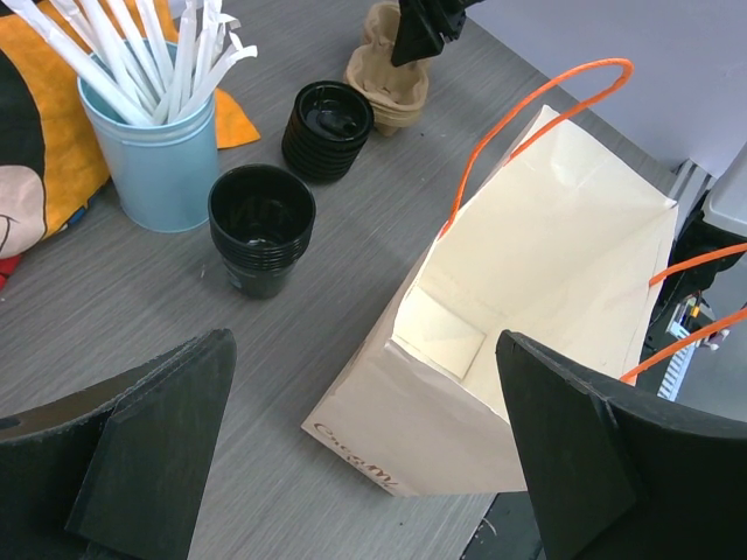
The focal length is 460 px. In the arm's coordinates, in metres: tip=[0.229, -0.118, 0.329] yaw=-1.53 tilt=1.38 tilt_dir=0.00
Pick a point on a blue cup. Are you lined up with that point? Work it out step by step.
Blue cup: at (165, 169)
Where the gripper would land if lowered straight down: (291, 461)
Error right in the picture ≈ -0.138 m
Error up in the picture ≈ 0.229 m
Picture right, in the arm's axes = (cos(yaw), sin(yaw)) = (cos(-1.53), sin(-1.53)) = (0.041, -0.999)
Picture up, in the arm's axes = (-sin(yaw), cos(yaw)) = (0.999, 0.041)
Move = error right × picture right + error up × picture up = -0.138 × (0.041, -0.999) + 0.229 × (0.999, 0.041) = (0.223, 0.147) m
Target = tip + move = (0.229, -0.118) + (0.223, 0.147) = (0.452, 0.029) m
Length of the move = √(0.223² + 0.147²) = 0.267 m
Lined up (within 0.02 m)? 0.267 ≥ 0.02, so no
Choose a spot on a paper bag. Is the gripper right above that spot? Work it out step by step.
Paper bag: at (551, 256)
Where the gripper would land if lowered straight down: (291, 461)
Error right in the picture ≈ 0.191 m
Error up in the picture ≈ 0.146 m
Picture right, in the arm's axes = (cos(yaw), sin(yaw)) = (cos(-1.53), sin(-1.53)) = (0.041, -0.999)
Picture up, in the arm's axes = (-sin(yaw), cos(yaw)) = (0.999, 0.041)
Move = error right × picture right + error up × picture up = 0.191 × (0.041, -0.999) + 0.146 × (0.999, 0.041) = (0.154, -0.185) m
Target = tip + move = (0.229, -0.118) + (0.154, -0.185) = (0.383, -0.303) m
Length of the move = √(0.154² + (-0.185)²) = 0.241 m
Lined up (within 0.02 m)? 0.241 ≥ 0.02, so no
